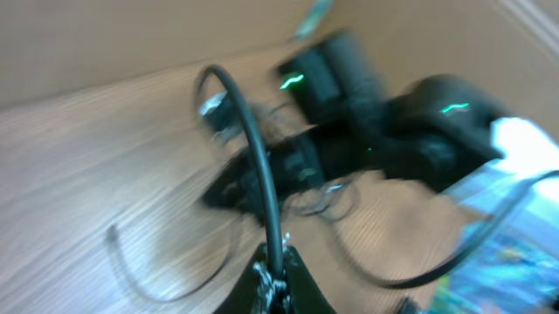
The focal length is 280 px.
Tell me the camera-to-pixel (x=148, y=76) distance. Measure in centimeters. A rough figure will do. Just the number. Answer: 64
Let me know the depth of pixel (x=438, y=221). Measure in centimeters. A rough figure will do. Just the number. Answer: 82
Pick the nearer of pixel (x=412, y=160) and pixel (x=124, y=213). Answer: pixel (x=412, y=160)
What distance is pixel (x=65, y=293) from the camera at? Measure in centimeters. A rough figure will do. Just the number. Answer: 39
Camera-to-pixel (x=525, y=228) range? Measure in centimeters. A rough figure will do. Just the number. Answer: 22
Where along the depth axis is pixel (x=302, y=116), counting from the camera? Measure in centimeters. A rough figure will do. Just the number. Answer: 25
